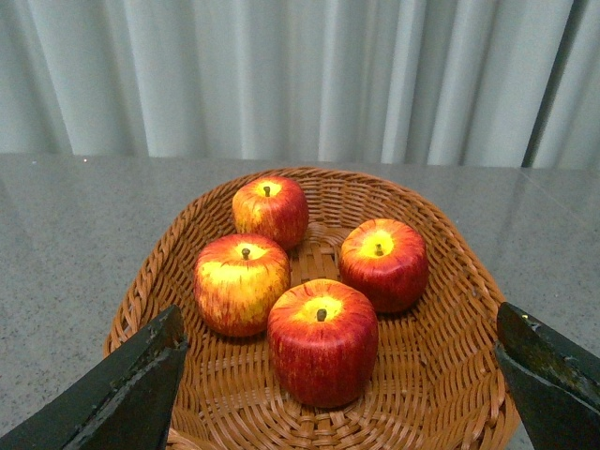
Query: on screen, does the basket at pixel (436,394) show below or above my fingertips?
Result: Below.
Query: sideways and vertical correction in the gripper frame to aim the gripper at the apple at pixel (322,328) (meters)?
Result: 0.003 meters right, then 0.078 meters down.
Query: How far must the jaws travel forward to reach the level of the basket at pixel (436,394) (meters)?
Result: 0.070 meters.
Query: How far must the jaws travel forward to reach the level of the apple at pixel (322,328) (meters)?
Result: 0.072 meters.
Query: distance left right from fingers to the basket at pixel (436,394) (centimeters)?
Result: 7.5 centimeters right.
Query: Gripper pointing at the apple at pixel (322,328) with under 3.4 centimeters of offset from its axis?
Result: No.
